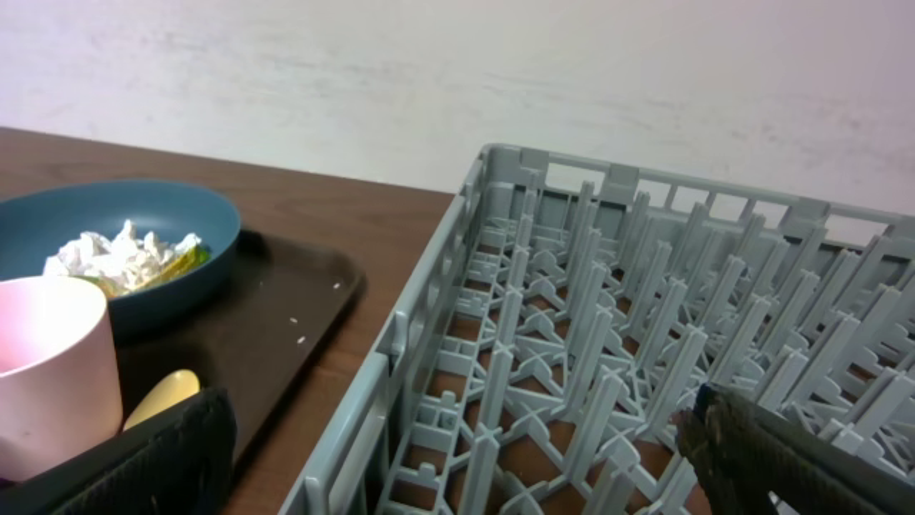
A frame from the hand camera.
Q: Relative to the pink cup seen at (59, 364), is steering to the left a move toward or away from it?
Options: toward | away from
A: toward
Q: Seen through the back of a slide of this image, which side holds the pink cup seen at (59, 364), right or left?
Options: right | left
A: right
